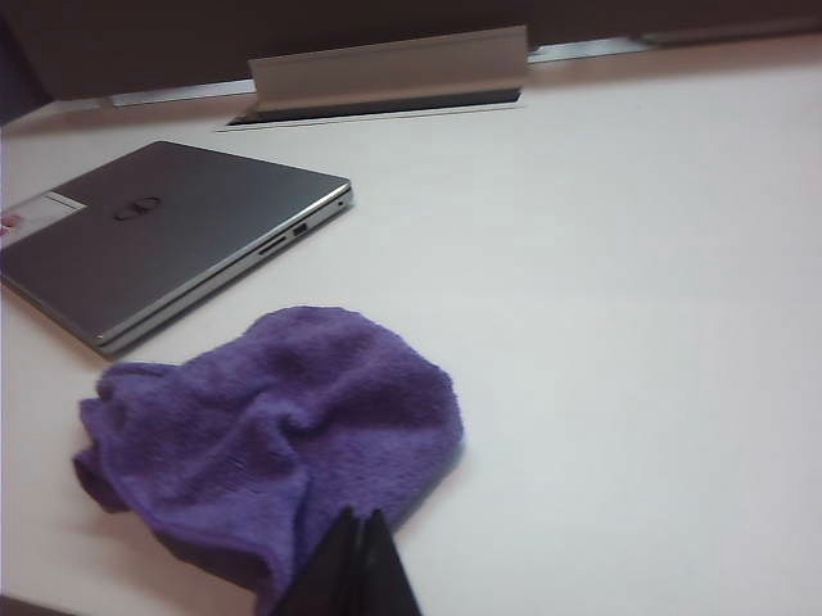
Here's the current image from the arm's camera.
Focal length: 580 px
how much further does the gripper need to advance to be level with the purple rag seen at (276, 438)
Still 11.6 centimetres.

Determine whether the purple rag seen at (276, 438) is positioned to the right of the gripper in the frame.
no

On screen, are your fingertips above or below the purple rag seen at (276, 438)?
In the image, the fingertips are below the purple rag seen at (276, 438).

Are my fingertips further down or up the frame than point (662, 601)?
In the frame, the fingertips appear further up.

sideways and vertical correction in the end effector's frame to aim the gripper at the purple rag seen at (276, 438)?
Shift 5.2 centimetres to the left and 9.2 centimetres down.

